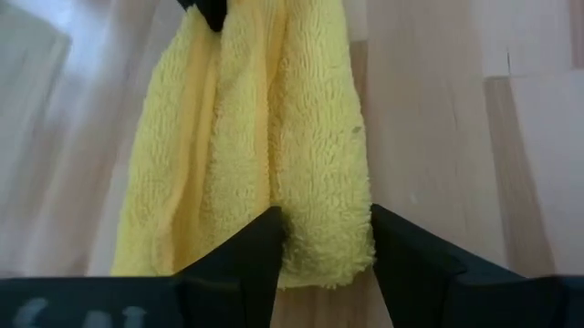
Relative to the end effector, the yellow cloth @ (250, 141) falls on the left.
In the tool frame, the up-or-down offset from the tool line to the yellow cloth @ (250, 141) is 2.5 centimeters up.
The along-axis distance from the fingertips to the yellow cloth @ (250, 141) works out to 1.7 centimeters.
